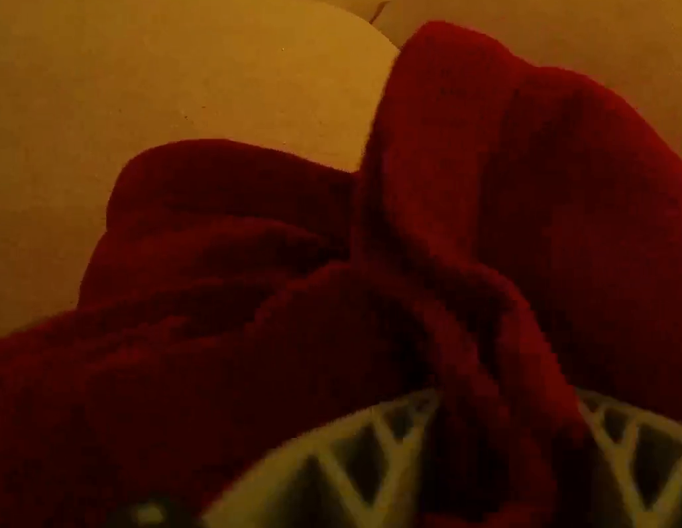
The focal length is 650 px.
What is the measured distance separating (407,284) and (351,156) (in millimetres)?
325

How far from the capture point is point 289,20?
58.6cm

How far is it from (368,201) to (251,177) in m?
0.075

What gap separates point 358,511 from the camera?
0.085m

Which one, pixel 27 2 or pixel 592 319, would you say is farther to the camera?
pixel 27 2

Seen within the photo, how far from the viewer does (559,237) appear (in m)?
0.127

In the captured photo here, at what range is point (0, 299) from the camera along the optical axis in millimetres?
268

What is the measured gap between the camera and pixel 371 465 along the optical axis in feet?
0.329

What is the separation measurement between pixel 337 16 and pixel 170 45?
0.240 m

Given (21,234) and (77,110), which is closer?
(21,234)

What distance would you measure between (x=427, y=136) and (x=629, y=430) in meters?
0.074

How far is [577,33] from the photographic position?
0.572 meters

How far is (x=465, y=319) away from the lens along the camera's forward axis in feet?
0.394

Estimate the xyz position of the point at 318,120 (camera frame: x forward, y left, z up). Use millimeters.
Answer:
(460, 19, 99)

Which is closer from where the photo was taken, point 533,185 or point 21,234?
point 533,185

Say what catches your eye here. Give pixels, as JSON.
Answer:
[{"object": "blanket", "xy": [132, 375]}]

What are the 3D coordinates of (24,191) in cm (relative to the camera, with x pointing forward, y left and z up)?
(31.2, 14.5, 3.2)

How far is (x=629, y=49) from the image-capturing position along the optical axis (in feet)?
1.768
